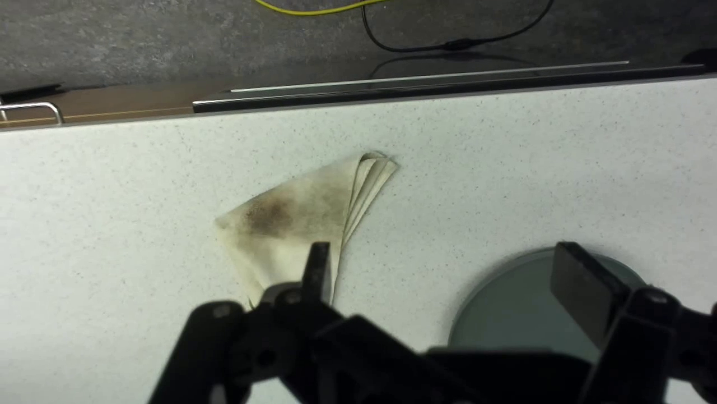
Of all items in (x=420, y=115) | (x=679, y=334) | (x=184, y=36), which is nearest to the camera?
(x=679, y=334)

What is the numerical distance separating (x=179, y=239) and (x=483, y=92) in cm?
36.4

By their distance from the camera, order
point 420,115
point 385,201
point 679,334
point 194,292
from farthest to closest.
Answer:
1. point 194,292
2. point 385,201
3. point 420,115
4. point 679,334

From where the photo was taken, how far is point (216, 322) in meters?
0.104

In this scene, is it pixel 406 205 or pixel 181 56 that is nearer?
pixel 406 205

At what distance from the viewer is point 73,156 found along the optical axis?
1.378 feet

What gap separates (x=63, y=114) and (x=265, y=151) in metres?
0.239

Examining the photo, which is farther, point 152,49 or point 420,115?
point 152,49

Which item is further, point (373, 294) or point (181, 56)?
point (181, 56)

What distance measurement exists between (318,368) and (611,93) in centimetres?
43.9

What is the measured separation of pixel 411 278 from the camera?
19.23 inches

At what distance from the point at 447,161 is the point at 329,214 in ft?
0.449

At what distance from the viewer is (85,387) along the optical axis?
1.741ft

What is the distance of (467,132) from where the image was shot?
1.397ft

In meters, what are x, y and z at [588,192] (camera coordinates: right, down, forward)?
(0.252, -0.011, 0.454)

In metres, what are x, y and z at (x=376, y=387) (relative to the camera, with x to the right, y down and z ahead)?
(0.003, 0.036, 0.079)

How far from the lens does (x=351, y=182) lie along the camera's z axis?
16.31 inches

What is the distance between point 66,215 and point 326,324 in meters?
0.461

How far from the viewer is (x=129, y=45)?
1212 mm

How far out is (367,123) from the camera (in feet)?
1.373

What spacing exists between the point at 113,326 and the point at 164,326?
0.195 feet

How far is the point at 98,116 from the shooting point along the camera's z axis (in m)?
0.429

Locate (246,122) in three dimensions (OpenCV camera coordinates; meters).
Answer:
(-0.115, -0.081, 0.414)
